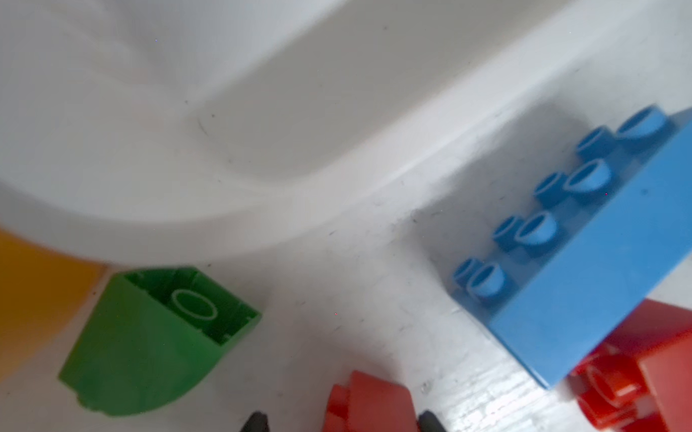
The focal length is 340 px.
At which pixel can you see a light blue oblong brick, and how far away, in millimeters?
[616,253], 73 millimeters

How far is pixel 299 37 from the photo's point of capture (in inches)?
4.15

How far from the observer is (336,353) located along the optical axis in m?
0.107

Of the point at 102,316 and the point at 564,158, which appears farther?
the point at 564,158

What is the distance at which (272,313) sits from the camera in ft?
0.355

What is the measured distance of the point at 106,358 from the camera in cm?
8.0

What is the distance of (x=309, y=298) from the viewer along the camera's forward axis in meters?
0.108

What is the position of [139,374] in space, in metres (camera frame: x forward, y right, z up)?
(0.080, -0.051, -0.036)

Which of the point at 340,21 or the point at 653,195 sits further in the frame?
the point at 340,21

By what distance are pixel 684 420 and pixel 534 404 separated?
0.121 feet

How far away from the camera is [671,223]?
0.073 meters

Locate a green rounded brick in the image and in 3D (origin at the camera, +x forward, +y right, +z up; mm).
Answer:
(156, 342), at (80, -46, -29)

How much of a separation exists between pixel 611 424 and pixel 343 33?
0.411 feet

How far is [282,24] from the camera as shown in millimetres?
106

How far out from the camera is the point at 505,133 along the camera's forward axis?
0.105 metres

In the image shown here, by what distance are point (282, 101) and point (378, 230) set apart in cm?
4.7

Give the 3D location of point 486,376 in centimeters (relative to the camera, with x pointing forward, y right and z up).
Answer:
(10.4, 4.3, -4.7)

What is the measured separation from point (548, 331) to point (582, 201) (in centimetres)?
2.9
